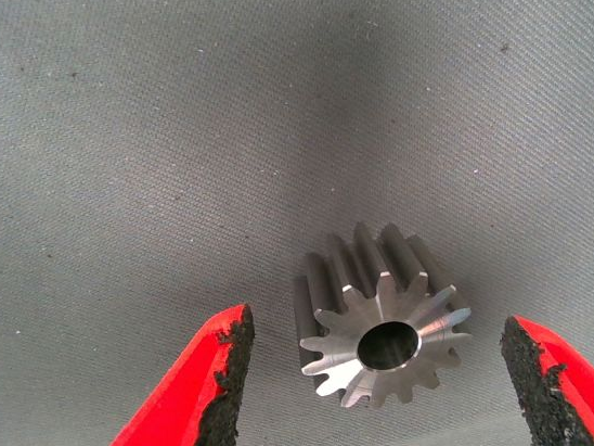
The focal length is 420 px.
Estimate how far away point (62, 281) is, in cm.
10.3
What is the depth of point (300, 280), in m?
0.112
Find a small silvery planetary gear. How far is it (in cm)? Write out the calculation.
Location: (379, 310)
Edges: (297, 323), (464, 304)
Size in the image = sqrt((464 - 297)**2 + (323 - 304)**2) = 168 px
Physical size ~ 3.9 cm
Distance = focal length * physical size / size in the image = 420 * 3.9 / 168 = 9.8 cm
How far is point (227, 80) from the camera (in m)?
0.090
